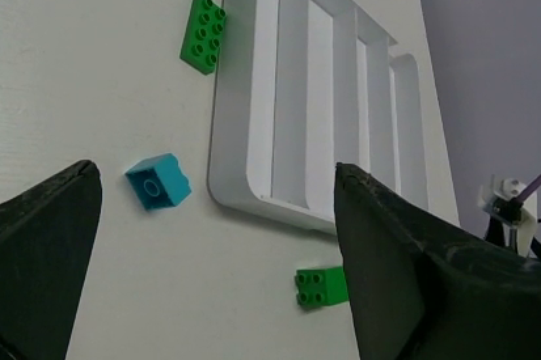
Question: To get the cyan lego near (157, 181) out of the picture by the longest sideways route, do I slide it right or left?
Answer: right

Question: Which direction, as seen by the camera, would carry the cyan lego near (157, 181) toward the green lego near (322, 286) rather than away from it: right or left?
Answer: right

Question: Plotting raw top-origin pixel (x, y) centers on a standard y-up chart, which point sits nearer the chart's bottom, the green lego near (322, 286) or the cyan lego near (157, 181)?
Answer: the cyan lego

